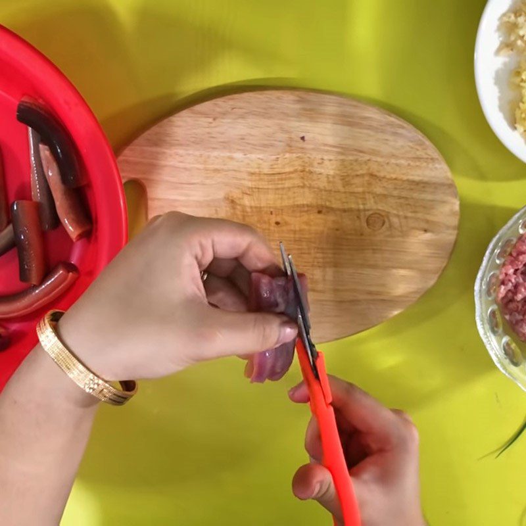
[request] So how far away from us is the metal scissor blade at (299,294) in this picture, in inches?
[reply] 20.6 in, roughly.
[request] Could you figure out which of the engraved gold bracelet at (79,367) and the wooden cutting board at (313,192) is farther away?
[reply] That would be the wooden cutting board.
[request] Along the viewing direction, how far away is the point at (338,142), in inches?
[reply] 24.6 in from the camera.
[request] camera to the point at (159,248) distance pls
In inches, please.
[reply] 19.8 in.
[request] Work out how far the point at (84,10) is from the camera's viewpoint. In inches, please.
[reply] It's roughly 24.3 in from the lens.
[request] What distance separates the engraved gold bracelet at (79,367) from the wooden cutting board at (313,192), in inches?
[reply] The distance is about 8.5 in.
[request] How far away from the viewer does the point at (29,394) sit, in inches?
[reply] About 20.7 in from the camera.
